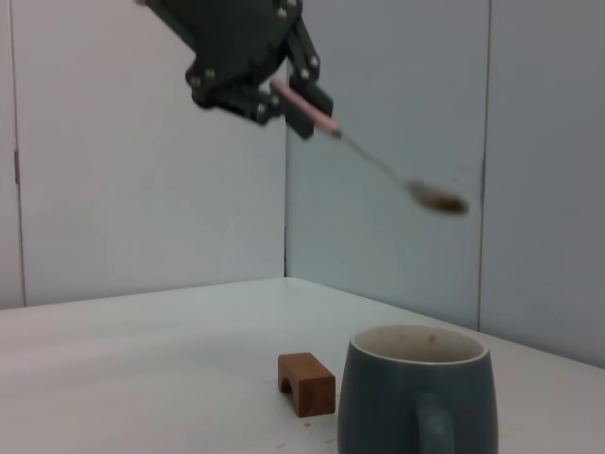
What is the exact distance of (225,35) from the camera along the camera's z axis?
15.56 inches

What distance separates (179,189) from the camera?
0.910 meters

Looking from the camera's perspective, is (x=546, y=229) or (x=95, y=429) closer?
(x=95, y=429)

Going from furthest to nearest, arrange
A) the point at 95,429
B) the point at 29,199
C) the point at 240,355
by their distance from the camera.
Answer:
the point at 29,199, the point at 240,355, the point at 95,429

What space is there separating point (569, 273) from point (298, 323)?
31.6 centimetres

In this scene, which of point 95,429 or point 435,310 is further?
point 435,310

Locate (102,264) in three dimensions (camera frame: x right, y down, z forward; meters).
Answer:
(-0.309, 0.055, 0.864)

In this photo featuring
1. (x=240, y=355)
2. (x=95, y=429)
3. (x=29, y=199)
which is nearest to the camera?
(x=95, y=429)

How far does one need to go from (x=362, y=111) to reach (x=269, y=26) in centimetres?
46.3

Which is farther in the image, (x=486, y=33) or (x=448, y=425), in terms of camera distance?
(x=486, y=33)

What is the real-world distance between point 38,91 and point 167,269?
317 millimetres

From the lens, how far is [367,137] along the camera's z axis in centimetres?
84.0

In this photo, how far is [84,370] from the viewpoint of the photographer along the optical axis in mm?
542

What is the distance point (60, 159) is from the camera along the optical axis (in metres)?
0.820

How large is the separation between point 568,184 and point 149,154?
1.931 ft

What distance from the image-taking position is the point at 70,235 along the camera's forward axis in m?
0.837

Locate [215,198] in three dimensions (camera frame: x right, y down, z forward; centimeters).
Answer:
(-15.4, -4.9, 94.2)

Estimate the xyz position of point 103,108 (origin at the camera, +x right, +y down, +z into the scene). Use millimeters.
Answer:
(-299, -175, 841)

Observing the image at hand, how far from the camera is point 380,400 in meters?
0.310

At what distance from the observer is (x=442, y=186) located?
0.735m

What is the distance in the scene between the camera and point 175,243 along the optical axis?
0.916m

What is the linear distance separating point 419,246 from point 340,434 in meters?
0.463

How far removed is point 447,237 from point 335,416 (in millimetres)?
355
